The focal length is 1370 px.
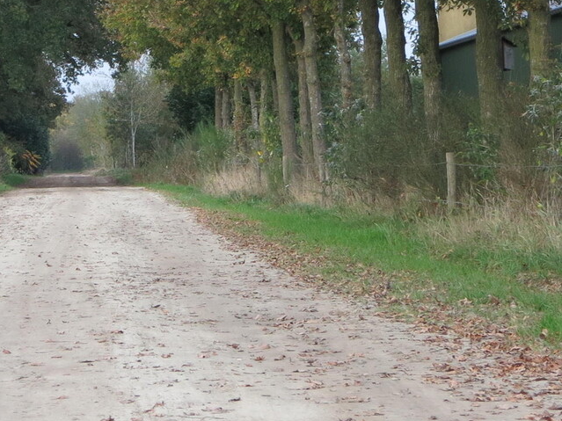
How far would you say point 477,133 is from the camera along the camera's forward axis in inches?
866

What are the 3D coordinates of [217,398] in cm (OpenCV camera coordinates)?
(-42, 123, 905)

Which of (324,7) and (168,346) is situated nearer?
(168,346)

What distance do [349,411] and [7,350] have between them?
3.59 metres

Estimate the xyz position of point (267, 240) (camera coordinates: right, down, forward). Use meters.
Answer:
(-0.24, 0.51, 23.94)

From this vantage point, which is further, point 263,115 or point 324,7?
point 263,115

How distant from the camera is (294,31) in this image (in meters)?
34.1

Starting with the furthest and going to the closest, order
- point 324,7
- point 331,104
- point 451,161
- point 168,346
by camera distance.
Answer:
point 331,104, point 324,7, point 451,161, point 168,346

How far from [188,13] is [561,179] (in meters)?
16.7

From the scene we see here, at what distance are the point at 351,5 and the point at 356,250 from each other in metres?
10.7

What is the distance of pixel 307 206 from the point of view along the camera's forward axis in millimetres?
30299

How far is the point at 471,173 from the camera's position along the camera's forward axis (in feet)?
71.6

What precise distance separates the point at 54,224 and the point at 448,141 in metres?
9.86

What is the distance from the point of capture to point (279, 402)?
8978 mm

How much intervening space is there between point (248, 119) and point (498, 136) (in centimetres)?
2797

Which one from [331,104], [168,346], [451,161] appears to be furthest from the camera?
[331,104]

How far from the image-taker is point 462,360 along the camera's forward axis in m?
10.8

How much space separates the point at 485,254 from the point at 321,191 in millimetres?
13330

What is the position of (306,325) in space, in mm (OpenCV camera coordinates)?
(221, 1052, 12771)

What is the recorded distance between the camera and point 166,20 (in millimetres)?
34521

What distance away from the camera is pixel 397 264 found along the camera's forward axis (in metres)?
17.9

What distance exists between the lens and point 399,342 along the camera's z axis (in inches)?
462
